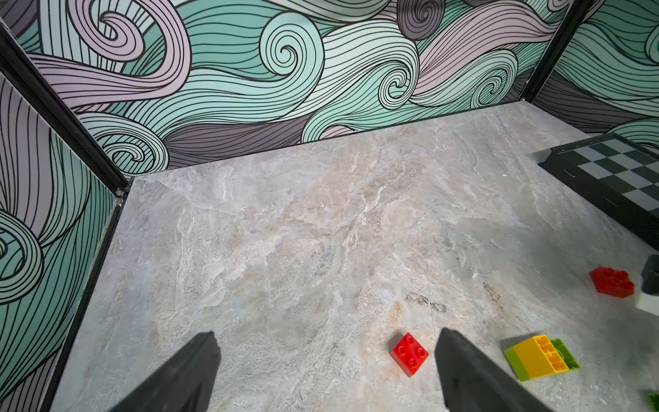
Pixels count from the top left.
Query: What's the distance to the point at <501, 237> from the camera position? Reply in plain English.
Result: Relative to the camera, the point at <501, 237> sits at a depth of 40.8 cm.
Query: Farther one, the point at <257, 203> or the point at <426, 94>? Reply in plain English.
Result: Between the point at <426, 94> and the point at <257, 203>, the one that lies farther from the camera is the point at <426, 94>.
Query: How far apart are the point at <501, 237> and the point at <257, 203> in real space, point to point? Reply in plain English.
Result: The estimated distance from the point at <257, 203> to the point at <501, 237> is 45.7 cm.
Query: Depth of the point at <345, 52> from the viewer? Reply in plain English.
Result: The image puts the point at <345, 52> at a depth of 53.1 cm.
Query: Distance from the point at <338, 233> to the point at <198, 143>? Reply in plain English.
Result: The distance separating the point at <198, 143> and the point at <338, 233> is roughly 40.9 cm.
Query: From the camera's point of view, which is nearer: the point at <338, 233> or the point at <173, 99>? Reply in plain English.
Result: Out of the point at <338, 233> and the point at <173, 99>, closest to the camera is the point at <338, 233>.
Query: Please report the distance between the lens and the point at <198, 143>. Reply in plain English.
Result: In this image, the depth of the point at <198, 143> is roughly 56.0 cm.
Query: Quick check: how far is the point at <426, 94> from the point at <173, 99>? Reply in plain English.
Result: A string stretched from the point at <426, 94> to the point at <173, 99> would measure 64.2 cm.
